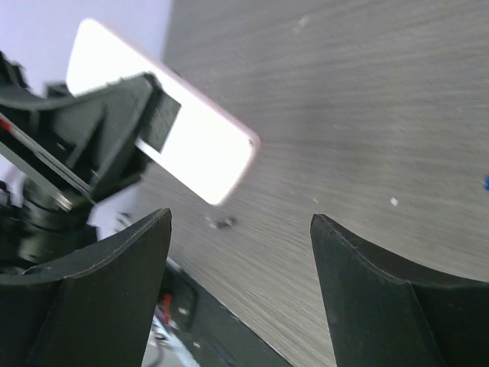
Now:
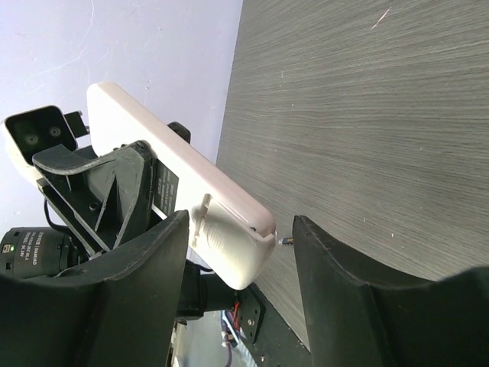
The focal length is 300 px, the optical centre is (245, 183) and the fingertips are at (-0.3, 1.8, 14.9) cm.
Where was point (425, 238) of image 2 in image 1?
[341, 198]
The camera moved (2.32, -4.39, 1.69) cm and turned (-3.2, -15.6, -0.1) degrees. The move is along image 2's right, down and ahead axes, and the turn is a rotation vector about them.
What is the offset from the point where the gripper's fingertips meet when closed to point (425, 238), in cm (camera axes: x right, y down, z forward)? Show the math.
Same point in image 1: (341, 198)
Lens distortion: small
Without the rotation = (341, 198) rotated by (3.2, 15.6, 0.1) degrees = (442, 182)
Shift in y = 182 - 238 = -56 px
Pixels from centre = 182 - 183 = -1 px
Depth = (focal length * move down - pixels from centre * move ahead) / shift = (300 * (-4.39) - (-1) * 1.69) / (-56) = (-1317 - (-1.69)) / (-56) = -1315.31 / (-56) = 23.5 cm
Right of the camera ≈ 14.2 cm
Down from the camera ≈ 4.4 cm
Offset = (right, down, depth) - fingertips = (14.2, 4.4, 23.5) - (-0.3, 1.8, 14.9) = (14.5, 2.6, 8.6) cm
If I closed now, would that point be between the fingertips? no
